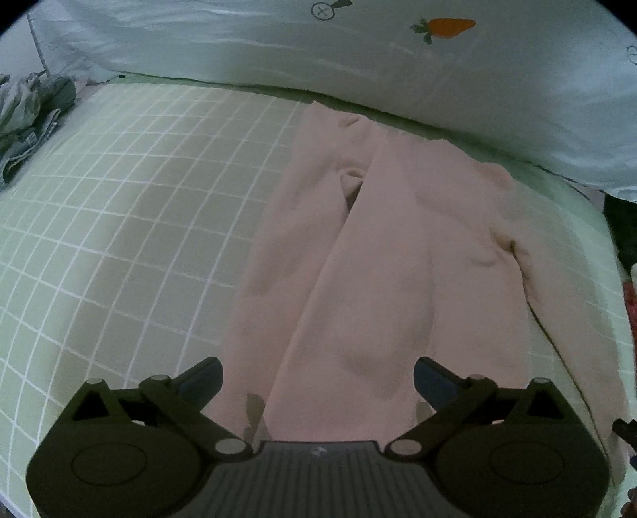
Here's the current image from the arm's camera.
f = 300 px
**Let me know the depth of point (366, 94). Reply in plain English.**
The distance between the lens and point (366, 94) is 13.5 inches.

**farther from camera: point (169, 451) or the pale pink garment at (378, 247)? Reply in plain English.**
Between point (169, 451) and the pale pink garment at (378, 247), the object deeper in the scene is the pale pink garment at (378, 247).

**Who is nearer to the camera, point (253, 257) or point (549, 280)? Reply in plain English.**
Of the two, point (253, 257) and point (549, 280), the one nearest the camera is point (253, 257).

